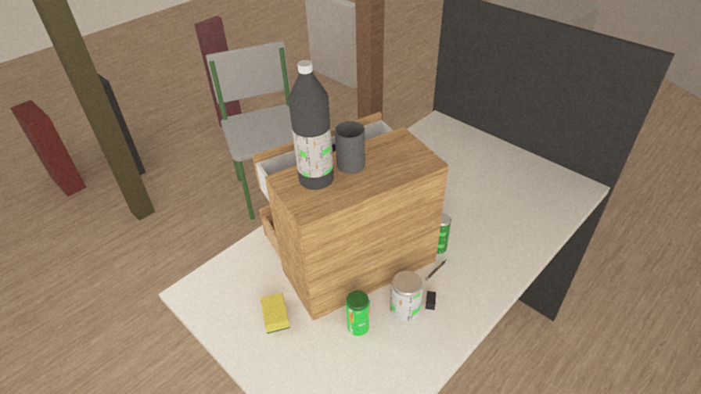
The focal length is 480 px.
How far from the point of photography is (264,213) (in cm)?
150.6

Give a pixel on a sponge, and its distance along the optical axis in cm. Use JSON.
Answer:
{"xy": [275, 313], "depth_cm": 131.2}

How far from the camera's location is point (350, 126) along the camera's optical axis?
47.32 inches

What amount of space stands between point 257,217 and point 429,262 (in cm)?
157.5

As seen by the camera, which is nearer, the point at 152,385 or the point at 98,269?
the point at 152,385

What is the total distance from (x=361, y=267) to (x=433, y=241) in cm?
24.2

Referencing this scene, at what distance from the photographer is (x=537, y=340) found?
2.184 m

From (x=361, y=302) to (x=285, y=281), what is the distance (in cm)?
31.1

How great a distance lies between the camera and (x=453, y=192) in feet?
5.600

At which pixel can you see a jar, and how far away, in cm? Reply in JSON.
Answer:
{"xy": [357, 313], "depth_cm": 121.7}

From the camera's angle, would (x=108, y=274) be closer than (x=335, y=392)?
No

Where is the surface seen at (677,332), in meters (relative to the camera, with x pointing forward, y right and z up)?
(2.193, 1.490, -0.618)

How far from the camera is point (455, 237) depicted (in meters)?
1.549

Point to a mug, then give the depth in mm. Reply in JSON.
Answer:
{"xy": [350, 147], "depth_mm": 1159}

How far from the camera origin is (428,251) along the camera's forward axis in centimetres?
142.2

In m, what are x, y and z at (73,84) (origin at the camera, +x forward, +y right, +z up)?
(2.285, -1.315, 0.532)

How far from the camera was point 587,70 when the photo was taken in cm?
155.1

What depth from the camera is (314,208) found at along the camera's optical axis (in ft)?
3.692

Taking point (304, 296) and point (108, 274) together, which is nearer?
point (304, 296)

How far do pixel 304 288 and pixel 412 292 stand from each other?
0.282m
